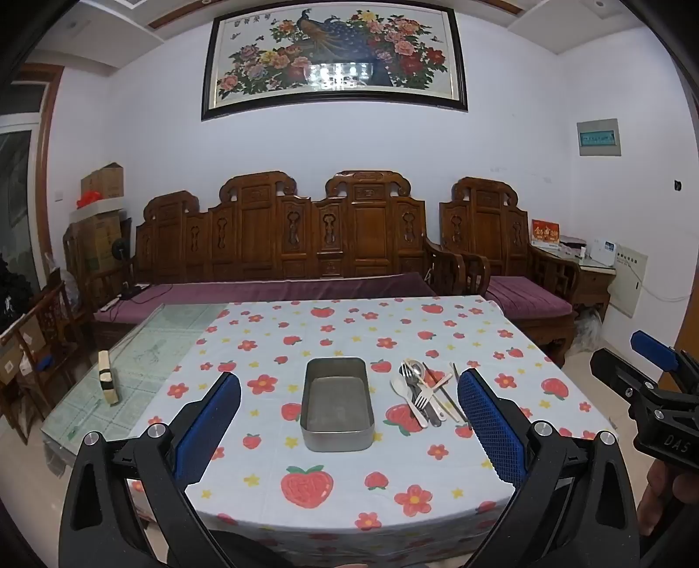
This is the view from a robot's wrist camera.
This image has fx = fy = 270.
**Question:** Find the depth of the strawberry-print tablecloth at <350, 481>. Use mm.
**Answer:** Looks like 344 mm.

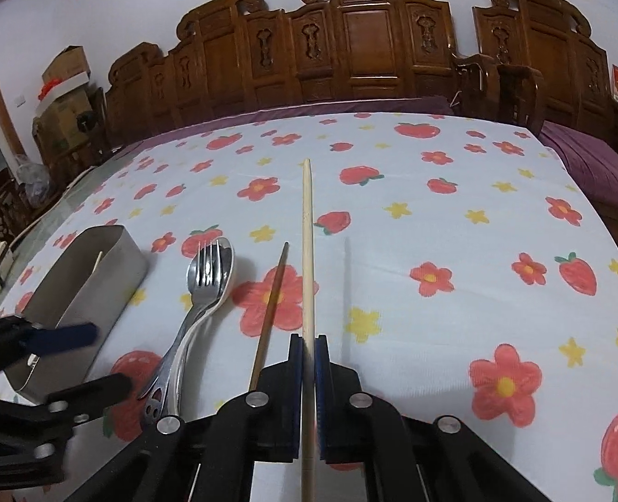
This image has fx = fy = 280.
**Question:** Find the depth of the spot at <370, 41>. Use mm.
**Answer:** Looks like 913 mm.

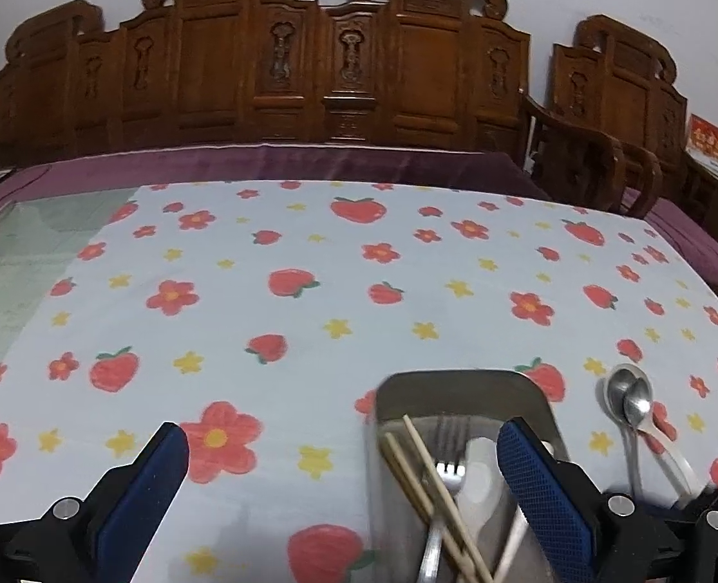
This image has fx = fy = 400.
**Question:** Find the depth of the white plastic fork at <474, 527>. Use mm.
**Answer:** Looks like 213 mm.

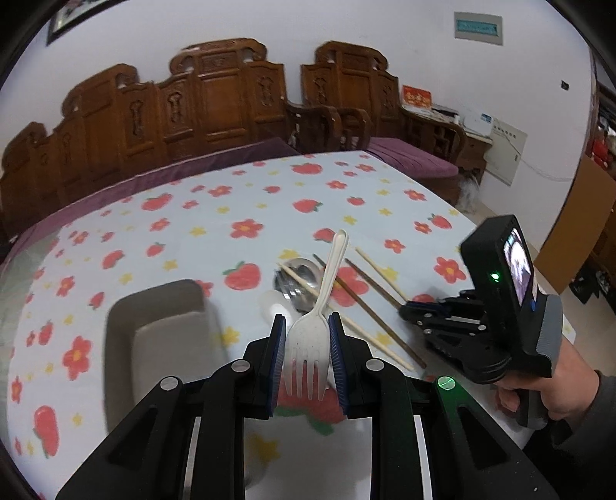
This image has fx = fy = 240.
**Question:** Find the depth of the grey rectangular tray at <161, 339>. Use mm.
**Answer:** Looks like 225 mm.

